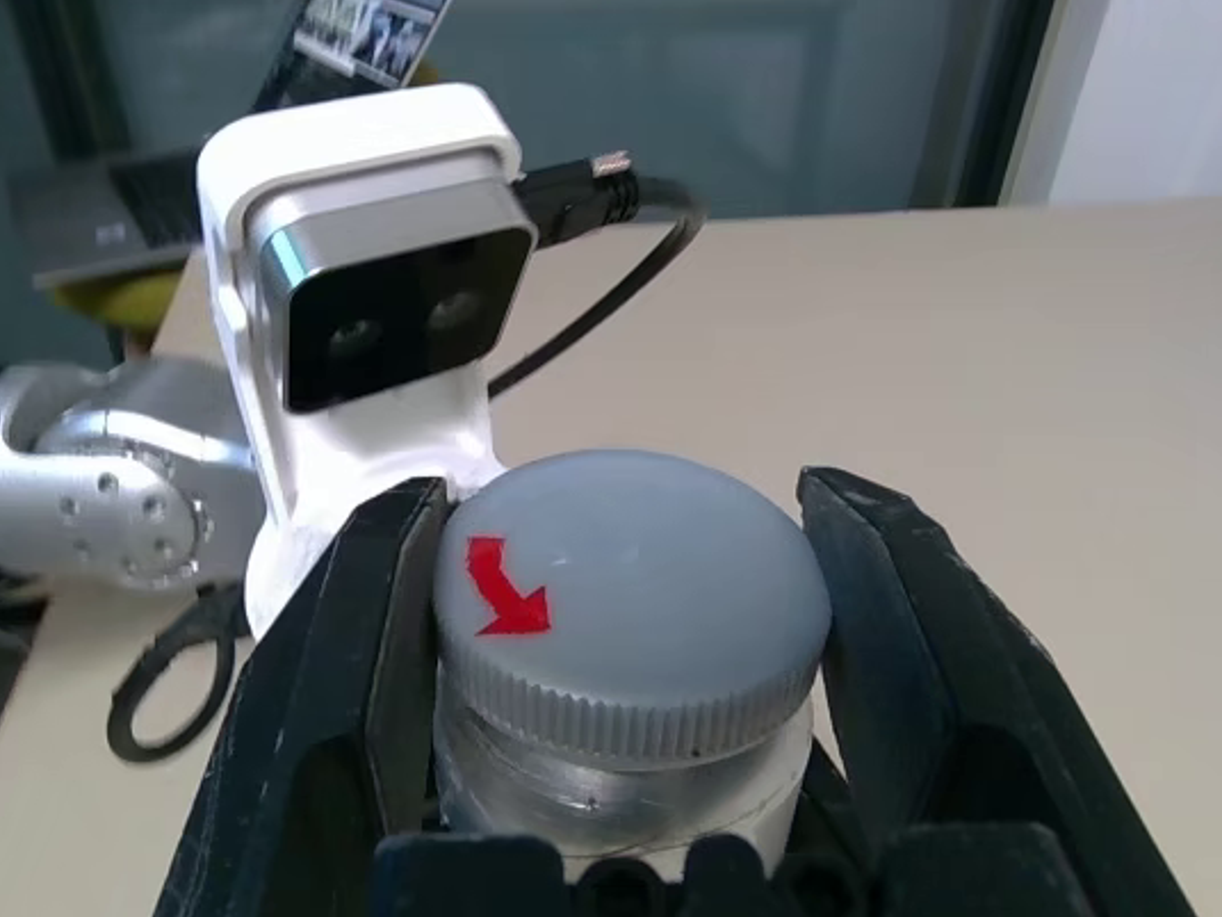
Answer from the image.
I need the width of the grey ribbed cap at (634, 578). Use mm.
46 millimetres

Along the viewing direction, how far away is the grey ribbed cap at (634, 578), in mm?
108 millimetres

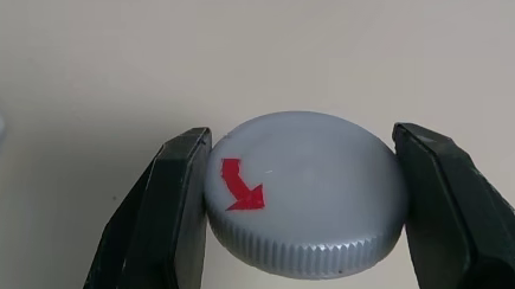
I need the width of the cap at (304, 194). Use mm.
46 millimetres

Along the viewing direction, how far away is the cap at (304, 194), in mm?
105 millimetres

